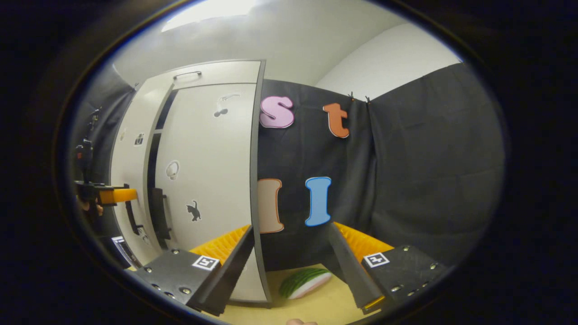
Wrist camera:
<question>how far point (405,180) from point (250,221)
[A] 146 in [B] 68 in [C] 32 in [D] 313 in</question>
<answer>C</answer>
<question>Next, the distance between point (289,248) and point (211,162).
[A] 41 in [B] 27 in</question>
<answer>B</answer>
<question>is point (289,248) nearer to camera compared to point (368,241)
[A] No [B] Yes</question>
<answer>A</answer>
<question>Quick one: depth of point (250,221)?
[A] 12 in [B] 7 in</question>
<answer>A</answer>
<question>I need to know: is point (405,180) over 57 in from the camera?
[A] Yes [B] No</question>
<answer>B</answer>
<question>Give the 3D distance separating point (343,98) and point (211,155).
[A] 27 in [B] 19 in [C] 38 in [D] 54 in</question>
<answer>C</answer>
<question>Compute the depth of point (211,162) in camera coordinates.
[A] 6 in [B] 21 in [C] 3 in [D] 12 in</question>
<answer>D</answer>
